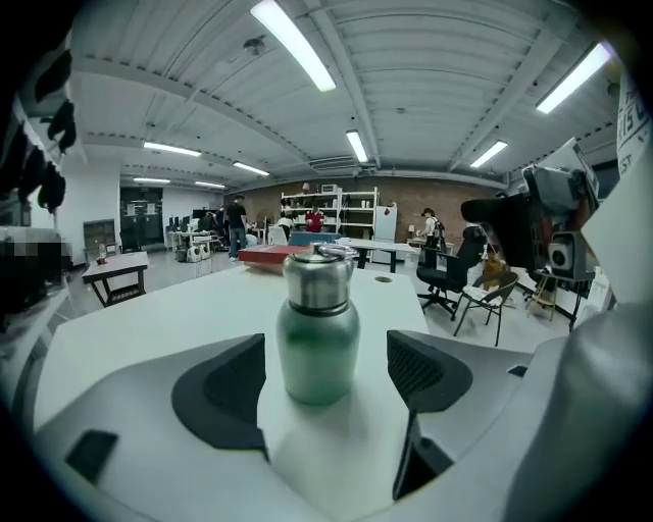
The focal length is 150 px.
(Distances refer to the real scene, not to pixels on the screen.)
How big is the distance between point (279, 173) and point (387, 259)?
14.451 feet

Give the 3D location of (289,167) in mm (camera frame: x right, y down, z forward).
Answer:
(-1159, -2826, 4226)

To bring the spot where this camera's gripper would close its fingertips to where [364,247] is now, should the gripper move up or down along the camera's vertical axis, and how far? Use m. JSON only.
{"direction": "up", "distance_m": 0.176}

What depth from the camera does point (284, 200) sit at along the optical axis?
15.136 feet

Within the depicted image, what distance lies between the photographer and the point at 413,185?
142.97 inches

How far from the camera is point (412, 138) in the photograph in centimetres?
240.5

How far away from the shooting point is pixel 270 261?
0.445 meters

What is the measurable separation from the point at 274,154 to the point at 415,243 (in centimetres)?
442.1

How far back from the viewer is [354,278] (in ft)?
1.526

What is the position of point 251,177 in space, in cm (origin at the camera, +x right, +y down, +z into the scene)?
(-278.0, -302.2, 493.7)

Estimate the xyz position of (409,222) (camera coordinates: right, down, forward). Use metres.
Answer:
(2.236, -1.010, 3.827)

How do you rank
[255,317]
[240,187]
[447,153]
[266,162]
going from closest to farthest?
[255,317]
[447,153]
[266,162]
[240,187]

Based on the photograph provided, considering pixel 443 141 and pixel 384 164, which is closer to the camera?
pixel 443 141

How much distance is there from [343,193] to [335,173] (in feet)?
2.532

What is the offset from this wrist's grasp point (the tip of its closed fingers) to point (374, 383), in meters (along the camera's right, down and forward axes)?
(0.043, 0.080, 0.025)

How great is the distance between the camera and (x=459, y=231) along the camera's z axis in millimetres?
3372

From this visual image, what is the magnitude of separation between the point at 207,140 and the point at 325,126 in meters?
2.618

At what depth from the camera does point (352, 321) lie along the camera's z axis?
0.108 meters

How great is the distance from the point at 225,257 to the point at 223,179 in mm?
3305

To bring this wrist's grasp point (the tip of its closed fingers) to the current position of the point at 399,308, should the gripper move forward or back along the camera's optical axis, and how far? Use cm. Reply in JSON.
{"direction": "forward", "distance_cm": 18.4}

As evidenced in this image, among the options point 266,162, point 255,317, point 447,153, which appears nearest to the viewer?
point 255,317

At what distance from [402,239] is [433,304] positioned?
2596 mm

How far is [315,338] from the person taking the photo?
3.75 inches

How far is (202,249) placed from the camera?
3286mm

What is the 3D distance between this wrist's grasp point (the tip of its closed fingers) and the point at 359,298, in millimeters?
241

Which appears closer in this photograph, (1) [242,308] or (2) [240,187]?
(1) [242,308]

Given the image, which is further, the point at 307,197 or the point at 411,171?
the point at 307,197
